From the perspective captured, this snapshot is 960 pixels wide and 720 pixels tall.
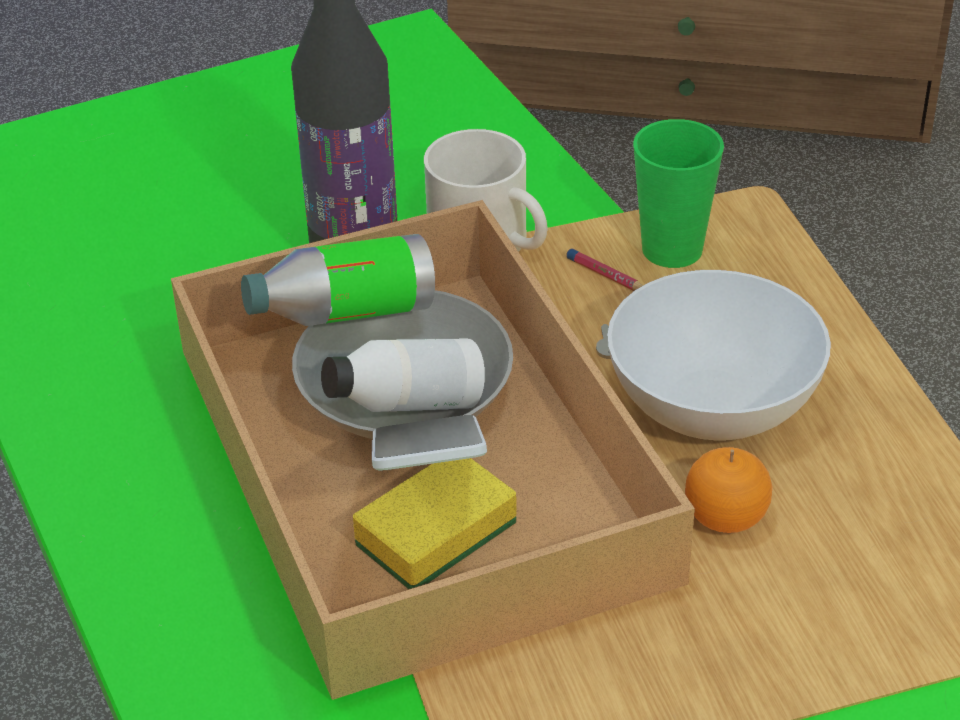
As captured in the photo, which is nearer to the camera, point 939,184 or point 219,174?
point 219,174

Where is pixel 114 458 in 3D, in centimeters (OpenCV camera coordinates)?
(-27.5, 7.4, 138.7)

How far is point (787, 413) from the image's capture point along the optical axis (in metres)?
1.336

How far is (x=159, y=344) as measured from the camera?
1486 millimetres

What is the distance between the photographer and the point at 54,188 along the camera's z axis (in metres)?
1.653

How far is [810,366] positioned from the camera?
139.1 cm

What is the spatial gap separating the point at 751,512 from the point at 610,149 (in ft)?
6.133

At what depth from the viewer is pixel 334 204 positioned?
4.888ft

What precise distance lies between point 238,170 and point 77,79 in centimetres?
173.2

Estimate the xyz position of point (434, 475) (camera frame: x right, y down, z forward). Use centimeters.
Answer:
(-3.2, 8.2, 131.3)

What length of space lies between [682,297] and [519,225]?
0.580ft

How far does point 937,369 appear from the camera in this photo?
265.5 centimetres

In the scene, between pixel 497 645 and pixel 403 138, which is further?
pixel 403 138

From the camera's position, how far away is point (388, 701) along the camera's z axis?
1.207 metres

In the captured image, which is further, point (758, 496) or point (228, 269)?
point (228, 269)

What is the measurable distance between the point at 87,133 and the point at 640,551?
75.9cm

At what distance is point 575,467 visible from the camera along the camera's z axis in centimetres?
136.1
